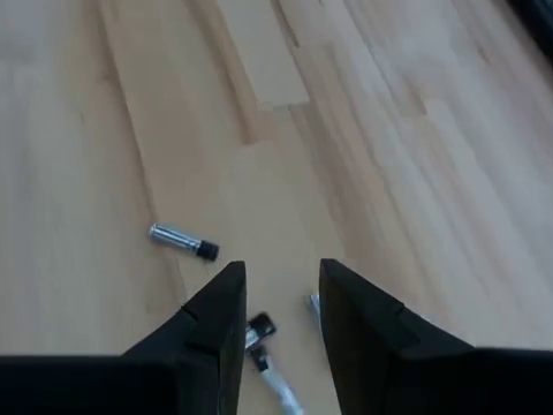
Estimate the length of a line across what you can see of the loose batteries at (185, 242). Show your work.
Physical span ≈ 4.3 cm
Opposite edges: (150, 230), (217, 254)
Span in the image = √((217 − 150)² + (254 − 230)²) = 71 px
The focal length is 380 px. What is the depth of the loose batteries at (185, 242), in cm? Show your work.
Distance = focal length × physical span / span in the image = 380 × 4.3 / 71 = 23.0 cm
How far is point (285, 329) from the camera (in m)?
0.226
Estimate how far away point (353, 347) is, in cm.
7.5
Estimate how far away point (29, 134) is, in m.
0.240
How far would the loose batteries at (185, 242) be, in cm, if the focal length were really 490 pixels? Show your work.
Distance = focal length × physical span / span in the image = 490 × 4.3 / 71 = 29.7 cm
